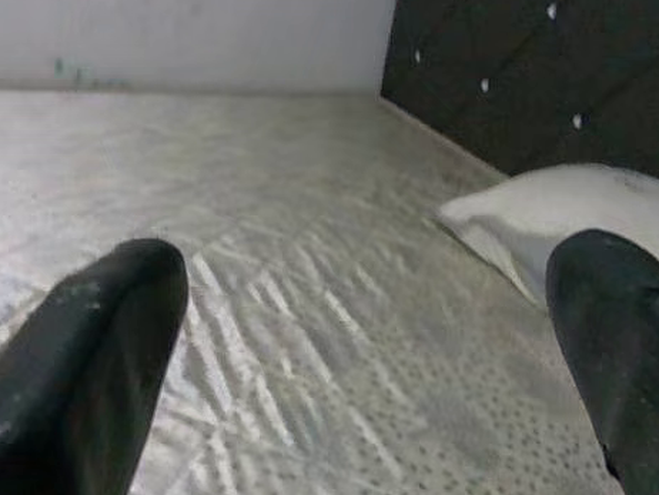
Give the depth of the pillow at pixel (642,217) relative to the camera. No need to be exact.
30in.
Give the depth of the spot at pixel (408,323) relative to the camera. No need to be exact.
29in.
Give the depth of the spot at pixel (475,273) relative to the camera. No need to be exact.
34in.
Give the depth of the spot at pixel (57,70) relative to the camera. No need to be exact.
50in.
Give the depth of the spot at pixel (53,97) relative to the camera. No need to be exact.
48in.
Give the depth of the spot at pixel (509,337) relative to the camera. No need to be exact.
29in.
